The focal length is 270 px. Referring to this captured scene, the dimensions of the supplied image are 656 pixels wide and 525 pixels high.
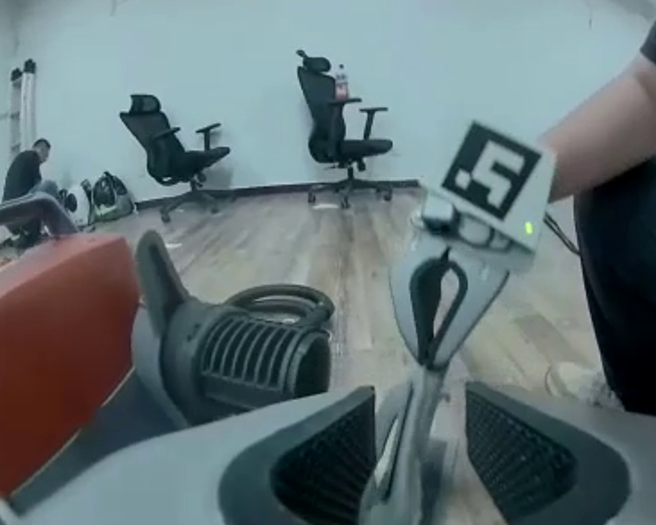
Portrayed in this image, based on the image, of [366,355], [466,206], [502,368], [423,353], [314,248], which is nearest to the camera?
[466,206]

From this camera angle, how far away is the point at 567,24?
1477 mm

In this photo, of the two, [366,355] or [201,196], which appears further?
[201,196]

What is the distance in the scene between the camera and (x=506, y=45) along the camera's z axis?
172.9 centimetres

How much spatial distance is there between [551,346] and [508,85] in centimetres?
261.1

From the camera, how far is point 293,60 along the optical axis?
6.622ft

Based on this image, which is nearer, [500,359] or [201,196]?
[500,359]

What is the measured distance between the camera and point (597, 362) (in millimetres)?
400

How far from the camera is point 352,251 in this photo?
1.162 meters

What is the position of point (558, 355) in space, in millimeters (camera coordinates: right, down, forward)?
(512, 227, 457)

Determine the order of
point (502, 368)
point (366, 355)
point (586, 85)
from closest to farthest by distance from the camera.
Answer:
point (502, 368) → point (366, 355) → point (586, 85)

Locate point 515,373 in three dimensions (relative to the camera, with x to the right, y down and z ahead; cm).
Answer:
(38.1, 24.6, 45.8)

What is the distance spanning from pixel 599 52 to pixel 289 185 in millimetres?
3654

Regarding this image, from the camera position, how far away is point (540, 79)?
1796 mm

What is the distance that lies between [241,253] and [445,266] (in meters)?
1.191

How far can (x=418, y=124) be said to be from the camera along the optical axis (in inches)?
84.93

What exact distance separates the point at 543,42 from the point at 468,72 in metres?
0.958

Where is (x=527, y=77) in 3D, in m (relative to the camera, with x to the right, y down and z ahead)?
(1.787, -1.837, 1.816)

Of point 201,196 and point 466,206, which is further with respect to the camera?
point 201,196

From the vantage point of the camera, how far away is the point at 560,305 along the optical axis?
607mm

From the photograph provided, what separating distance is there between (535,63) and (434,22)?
108.9cm

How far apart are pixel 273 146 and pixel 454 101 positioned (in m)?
1.655

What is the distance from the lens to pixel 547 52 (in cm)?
166.4
